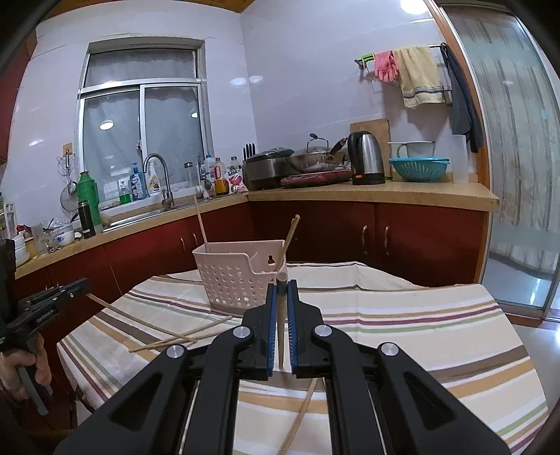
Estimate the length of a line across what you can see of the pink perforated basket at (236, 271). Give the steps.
Real size ~ 15.1 cm
Edges: (238, 242), (241, 314)
Size in pixels = sqrt((241 - 238)**2 + (314 - 242)**2) = 72 px
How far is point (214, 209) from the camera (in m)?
1.032
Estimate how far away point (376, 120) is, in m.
1.003
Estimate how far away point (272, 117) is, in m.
1.597
